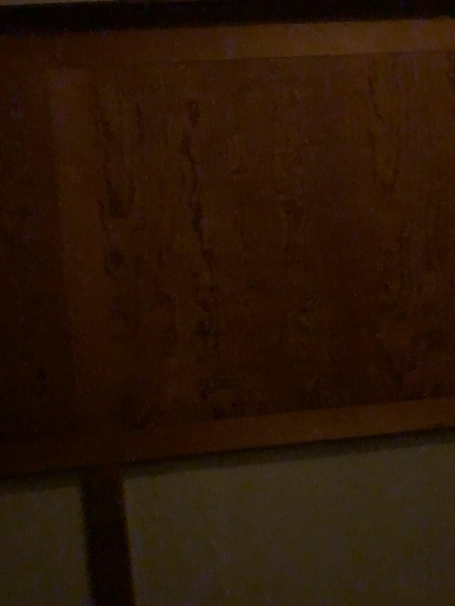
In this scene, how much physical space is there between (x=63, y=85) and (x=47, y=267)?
0.54 meters

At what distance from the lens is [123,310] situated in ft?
5.08

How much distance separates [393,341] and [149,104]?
107 cm

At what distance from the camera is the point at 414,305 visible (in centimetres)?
165

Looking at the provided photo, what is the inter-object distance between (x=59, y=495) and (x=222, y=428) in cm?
54

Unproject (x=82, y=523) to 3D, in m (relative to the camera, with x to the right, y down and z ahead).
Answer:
(-0.44, 0.70, 1.57)

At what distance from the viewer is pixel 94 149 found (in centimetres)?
152

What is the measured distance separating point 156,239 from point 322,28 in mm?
834

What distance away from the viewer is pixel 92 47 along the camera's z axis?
1516 mm

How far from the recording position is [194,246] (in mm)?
1564

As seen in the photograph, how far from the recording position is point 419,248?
1.65 m

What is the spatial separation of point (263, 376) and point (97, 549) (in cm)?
73

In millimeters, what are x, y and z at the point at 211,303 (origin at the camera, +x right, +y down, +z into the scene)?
(-48, 21, 1578)

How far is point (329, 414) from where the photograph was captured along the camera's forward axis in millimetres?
1630

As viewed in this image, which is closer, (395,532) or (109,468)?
(109,468)

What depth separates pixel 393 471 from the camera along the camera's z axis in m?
1.68

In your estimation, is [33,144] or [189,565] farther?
[189,565]

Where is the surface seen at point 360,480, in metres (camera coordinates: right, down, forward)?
(0.44, 0.61, 1.67)

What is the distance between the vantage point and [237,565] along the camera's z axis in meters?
1.64

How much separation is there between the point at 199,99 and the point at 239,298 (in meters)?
0.62

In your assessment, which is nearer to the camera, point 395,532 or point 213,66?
point 213,66
